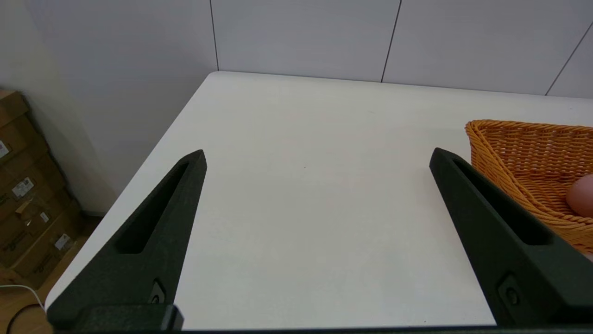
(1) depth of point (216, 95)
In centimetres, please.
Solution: 59.1
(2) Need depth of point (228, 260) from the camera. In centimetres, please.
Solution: 31.8
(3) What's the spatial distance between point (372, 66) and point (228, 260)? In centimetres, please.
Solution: 54.3
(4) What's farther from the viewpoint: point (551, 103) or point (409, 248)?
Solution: point (551, 103)
